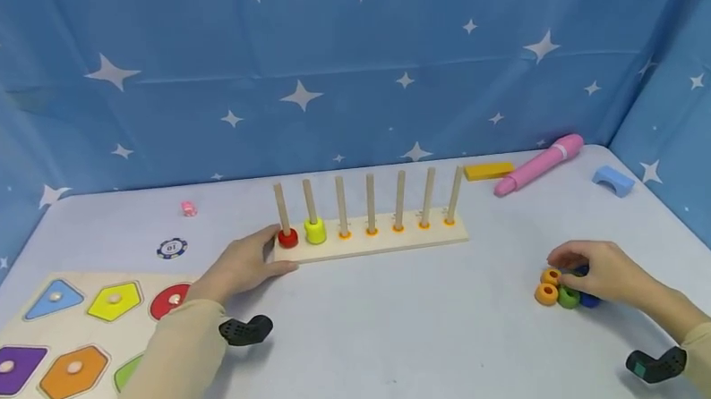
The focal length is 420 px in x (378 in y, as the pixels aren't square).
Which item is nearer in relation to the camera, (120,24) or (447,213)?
(120,24)

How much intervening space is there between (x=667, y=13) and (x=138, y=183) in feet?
3.001

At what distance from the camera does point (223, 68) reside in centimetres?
58.9

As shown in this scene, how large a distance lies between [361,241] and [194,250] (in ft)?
0.798

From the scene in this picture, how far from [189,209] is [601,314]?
0.626 m

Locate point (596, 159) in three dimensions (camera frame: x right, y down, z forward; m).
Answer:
(0.468, -0.086, 0.763)

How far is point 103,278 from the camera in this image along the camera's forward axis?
2.026 ft

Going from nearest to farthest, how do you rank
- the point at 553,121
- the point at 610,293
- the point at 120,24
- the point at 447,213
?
the point at 610,293
the point at 120,24
the point at 447,213
the point at 553,121

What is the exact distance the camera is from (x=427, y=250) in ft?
2.070

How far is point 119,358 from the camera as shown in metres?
0.533

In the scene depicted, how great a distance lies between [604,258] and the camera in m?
0.476

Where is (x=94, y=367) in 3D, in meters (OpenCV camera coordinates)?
(-0.286, 0.207, 0.524)

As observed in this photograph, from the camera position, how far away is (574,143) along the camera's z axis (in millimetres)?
748

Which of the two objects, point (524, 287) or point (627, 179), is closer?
point (524, 287)

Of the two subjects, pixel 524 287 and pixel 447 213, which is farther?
pixel 447 213

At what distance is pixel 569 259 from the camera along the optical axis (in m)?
0.551

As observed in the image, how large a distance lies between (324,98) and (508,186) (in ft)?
1.132

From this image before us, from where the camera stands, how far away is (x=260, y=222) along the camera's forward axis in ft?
2.329

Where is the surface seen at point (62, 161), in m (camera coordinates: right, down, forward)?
(-0.436, -0.065, 0.695)

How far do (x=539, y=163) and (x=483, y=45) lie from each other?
259 mm

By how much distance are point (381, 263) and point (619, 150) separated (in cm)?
55.4

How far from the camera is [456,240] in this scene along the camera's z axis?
0.637m

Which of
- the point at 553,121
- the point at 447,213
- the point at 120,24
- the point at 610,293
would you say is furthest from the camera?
the point at 553,121
